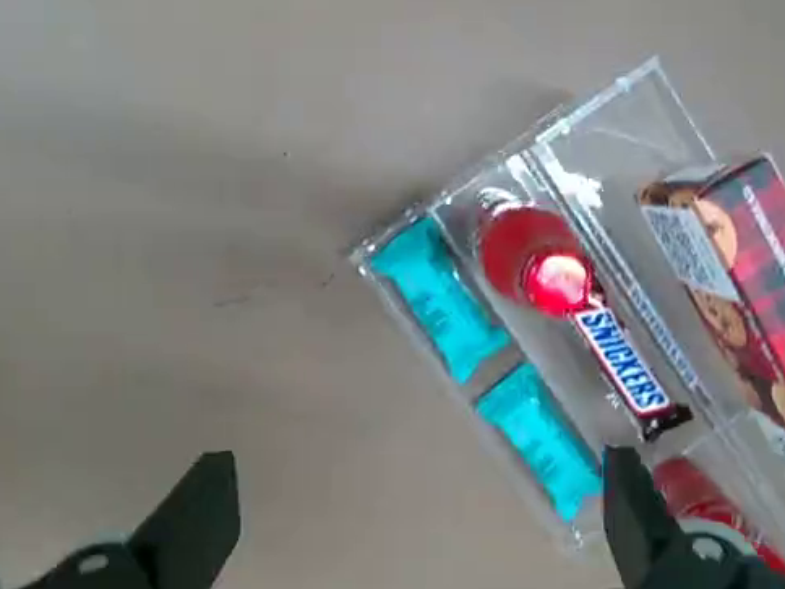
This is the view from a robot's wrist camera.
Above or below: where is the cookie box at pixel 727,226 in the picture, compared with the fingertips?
above
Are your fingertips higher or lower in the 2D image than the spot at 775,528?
higher
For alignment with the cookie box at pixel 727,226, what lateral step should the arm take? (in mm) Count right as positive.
+127
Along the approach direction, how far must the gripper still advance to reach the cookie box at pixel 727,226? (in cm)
13
